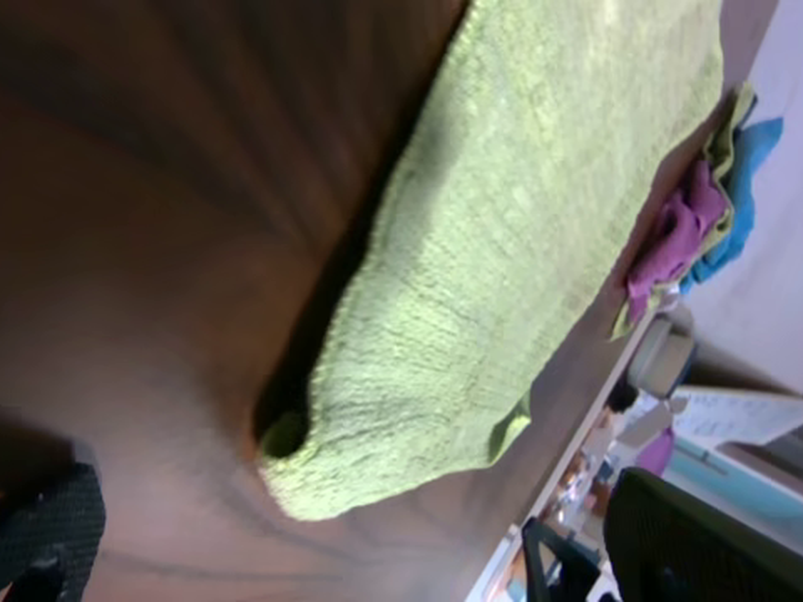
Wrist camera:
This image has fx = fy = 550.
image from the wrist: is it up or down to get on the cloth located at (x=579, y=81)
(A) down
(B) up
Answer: B
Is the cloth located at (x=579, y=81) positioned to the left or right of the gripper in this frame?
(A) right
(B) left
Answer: A
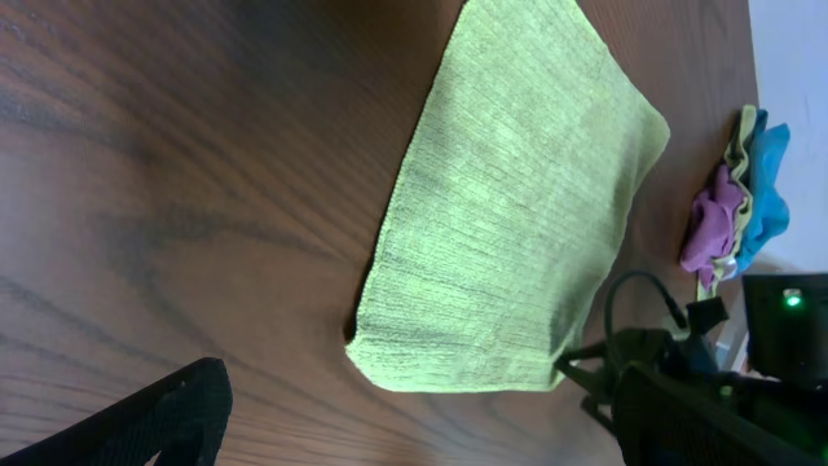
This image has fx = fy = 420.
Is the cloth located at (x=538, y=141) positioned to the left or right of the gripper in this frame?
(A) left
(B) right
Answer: B
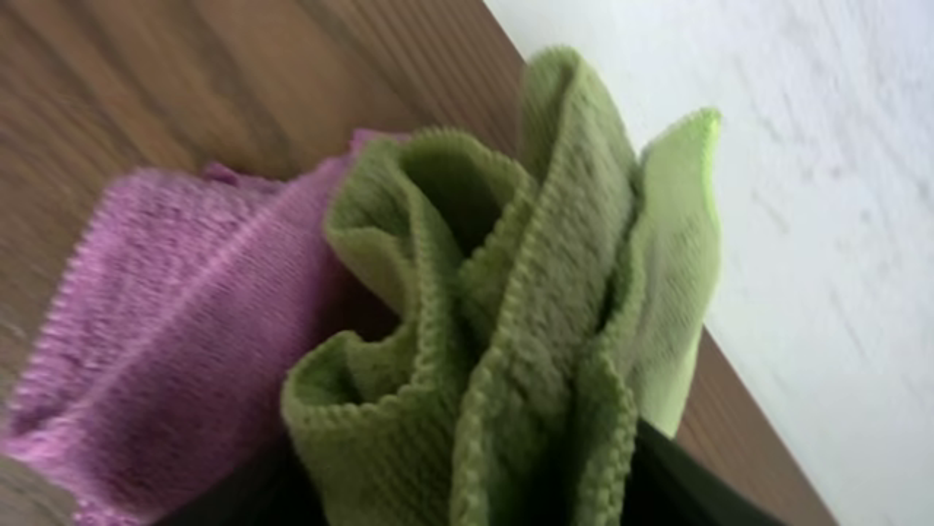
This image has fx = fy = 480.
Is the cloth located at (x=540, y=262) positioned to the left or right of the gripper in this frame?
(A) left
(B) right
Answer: B
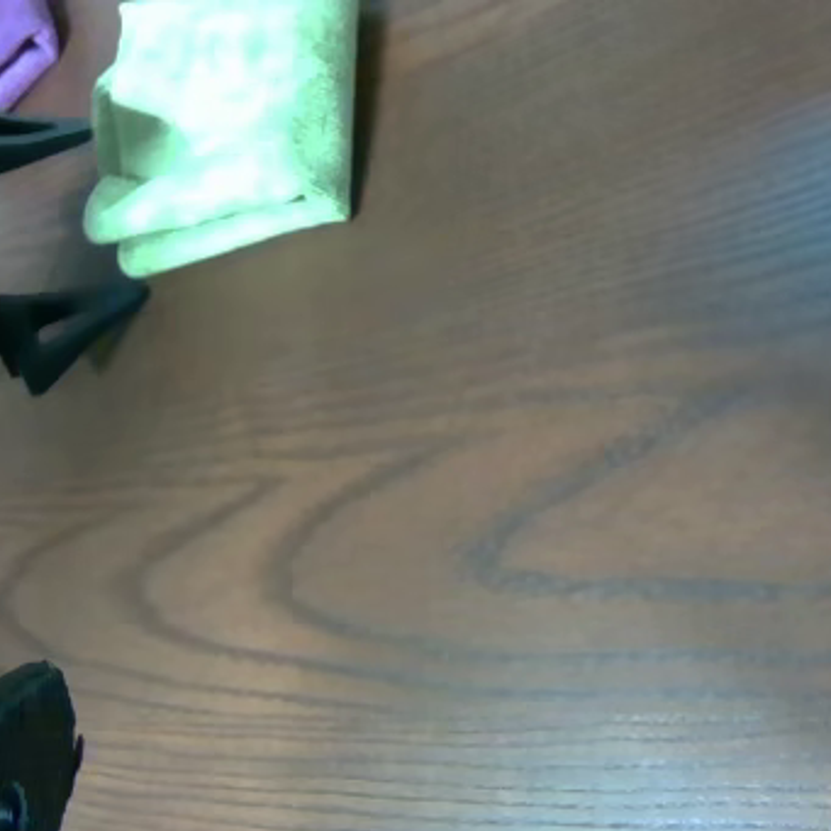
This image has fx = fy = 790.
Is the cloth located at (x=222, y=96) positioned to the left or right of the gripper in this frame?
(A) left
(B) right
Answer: A
